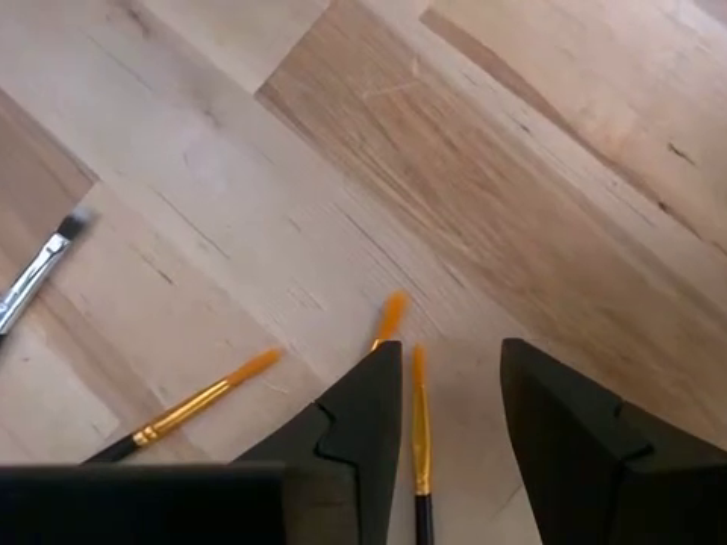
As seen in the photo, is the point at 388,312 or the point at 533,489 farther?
the point at 388,312

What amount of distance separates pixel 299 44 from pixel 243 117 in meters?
0.025

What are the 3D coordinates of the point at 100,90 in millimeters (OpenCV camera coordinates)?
(-73, -51, 143)

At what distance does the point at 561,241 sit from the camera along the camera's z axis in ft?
0.383

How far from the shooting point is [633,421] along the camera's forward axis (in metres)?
0.064

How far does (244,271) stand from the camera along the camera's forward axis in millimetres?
131

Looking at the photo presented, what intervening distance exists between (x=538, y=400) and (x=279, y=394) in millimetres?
71

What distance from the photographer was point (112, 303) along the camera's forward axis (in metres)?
0.138

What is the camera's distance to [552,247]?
11.7cm

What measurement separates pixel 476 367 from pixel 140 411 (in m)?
0.088

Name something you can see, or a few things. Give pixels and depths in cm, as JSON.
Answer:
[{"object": "brush", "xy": [418, 417], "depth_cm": 12.0}]

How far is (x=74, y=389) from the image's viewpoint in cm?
13.8

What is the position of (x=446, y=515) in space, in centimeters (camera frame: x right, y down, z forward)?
(2.0, 5.9, 11.7)

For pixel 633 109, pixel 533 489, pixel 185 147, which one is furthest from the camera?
pixel 185 147

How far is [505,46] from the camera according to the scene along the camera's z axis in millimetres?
122

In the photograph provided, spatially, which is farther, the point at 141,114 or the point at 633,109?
the point at 141,114

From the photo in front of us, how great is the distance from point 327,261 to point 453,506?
68mm

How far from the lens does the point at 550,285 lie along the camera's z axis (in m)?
0.116
